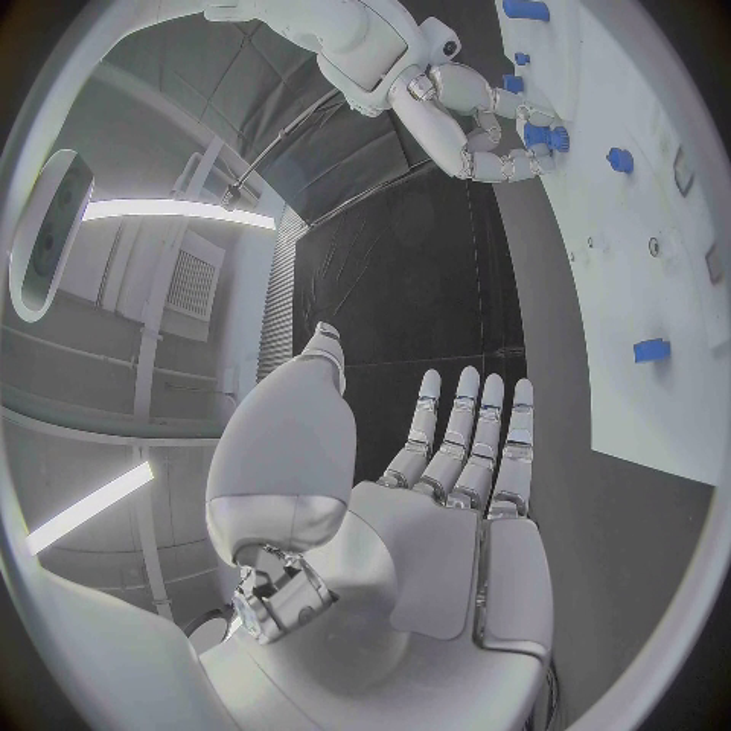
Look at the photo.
Distance, the spot at pixel column 220, row 383 to the spot at pixel column 194, row 384?
[A] 1.3 meters
[B] 0.6 meters
[C] 0.3 meters
[D] 0.1 meters
=> C
Distance from the spot at pixel column 230, row 245 to the spot at pixel column 183, row 419?
[A] 1.6 meters
[B] 1.0 meters
[C] 0.6 meters
=> A
Looking from the camera, how much further away is the spot at pixel column 183, row 419 than the spot at pixel column 314, row 186?
[A] 0.5 meters
[B] 0.9 meters
[C] 3.0 meters
[D] 1.6 meters
=> A
How far into the scene is the spot at pixel column 518, row 230, counting from the camera?
[A] 1.7 meters
[B] 0.4 meters
[C] 3.8 meters
[D] 0.8 meters
=> B
Judge whether the spot at pixel column 453, row 387 lies more than 1 meter away from the camera.
[A] No
[B] Yes
=> A
From the camera, how far is the spot at pixel column 230, row 245?
[A] 3.5 meters
[B] 1.9 meters
[C] 6.8 meters
[D] 1.0 meters
=> B
Give me the depth of the spot at pixel column 220, row 383.
[A] 3.5 meters
[B] 1.9 meters
=> B
